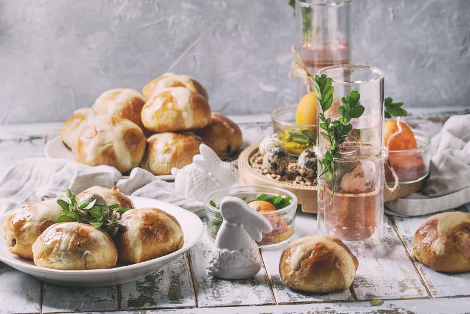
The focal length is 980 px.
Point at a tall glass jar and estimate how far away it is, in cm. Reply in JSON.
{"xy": [355, 160], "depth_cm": 98.5}
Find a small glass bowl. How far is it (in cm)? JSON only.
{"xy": [251, 193], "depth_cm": 107.1}
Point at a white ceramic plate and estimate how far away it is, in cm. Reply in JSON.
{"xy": [66, 153], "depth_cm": 125.5}
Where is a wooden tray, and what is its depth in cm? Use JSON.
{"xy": [304, 189], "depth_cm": 107.7}
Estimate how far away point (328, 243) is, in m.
0.918
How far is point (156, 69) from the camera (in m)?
1.566
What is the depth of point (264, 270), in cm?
96.5
